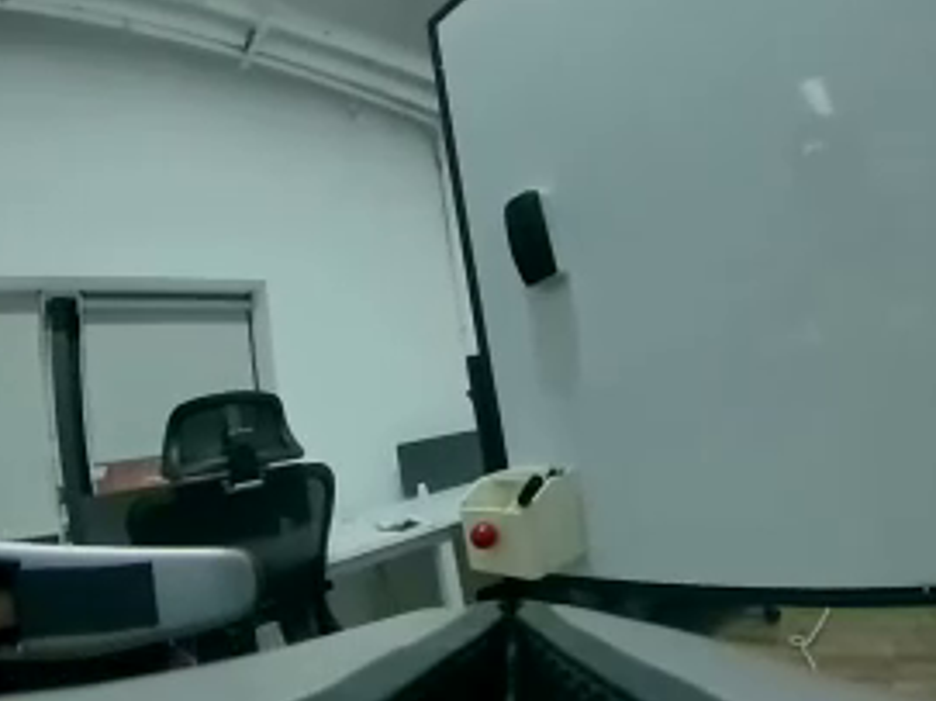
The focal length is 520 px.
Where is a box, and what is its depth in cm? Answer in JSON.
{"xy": [519, 519], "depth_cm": 55.8}
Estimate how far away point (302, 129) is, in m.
2.355
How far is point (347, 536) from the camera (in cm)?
165.2
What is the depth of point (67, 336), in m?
1.671
